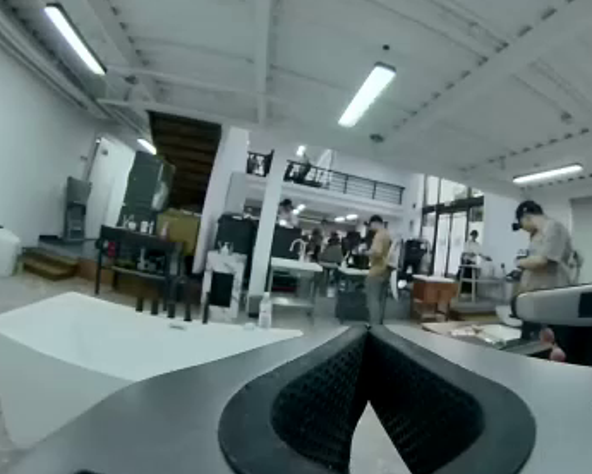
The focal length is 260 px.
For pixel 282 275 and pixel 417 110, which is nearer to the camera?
pixel 417 110

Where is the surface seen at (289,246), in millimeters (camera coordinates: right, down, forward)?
(-102, 139, 3834)

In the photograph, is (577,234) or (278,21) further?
(577,234)

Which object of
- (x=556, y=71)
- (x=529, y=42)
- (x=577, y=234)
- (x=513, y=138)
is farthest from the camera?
(x=577, y=234)

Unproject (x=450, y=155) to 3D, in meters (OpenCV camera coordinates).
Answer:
(2.545, -1.337, 3.657)

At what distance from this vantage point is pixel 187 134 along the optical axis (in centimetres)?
417.1

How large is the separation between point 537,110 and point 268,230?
3.722 metres

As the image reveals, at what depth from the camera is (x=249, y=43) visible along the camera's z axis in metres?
2.118

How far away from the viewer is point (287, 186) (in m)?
5.101

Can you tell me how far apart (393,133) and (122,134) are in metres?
5.245

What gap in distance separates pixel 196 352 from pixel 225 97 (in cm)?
319.2

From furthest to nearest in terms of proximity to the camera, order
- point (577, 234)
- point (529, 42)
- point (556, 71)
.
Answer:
point (577, 234) → point (556, 71) → point (529, 42)

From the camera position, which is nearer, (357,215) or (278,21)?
(278,21)

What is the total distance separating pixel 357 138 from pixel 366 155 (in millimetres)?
314

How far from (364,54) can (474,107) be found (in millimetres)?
1450

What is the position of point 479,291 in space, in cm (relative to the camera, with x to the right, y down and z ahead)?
(375.4, 126.9, 457.0)

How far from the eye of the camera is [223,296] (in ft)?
10.484

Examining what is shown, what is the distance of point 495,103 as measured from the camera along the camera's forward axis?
2.027 meters

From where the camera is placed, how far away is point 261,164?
5.239 meters

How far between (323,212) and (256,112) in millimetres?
2422

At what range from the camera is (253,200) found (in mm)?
5266

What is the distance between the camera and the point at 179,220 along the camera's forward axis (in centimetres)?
357.5

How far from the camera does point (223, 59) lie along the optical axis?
2.425m
